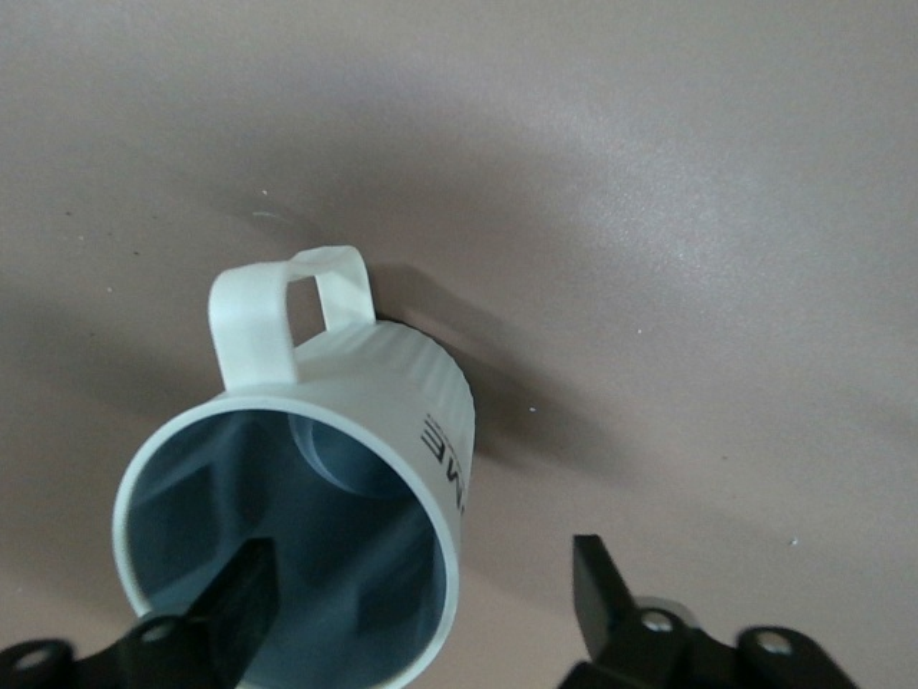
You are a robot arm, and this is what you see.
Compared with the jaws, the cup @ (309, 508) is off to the left.
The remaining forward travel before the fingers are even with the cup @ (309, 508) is 3.3 cm.
